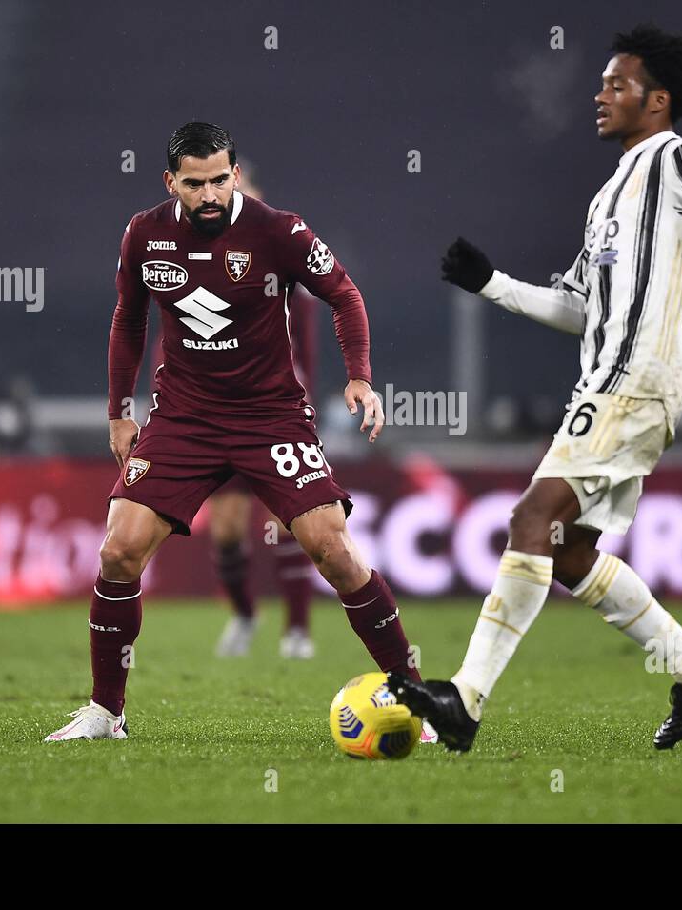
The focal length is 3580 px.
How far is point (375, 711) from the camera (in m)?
9.164
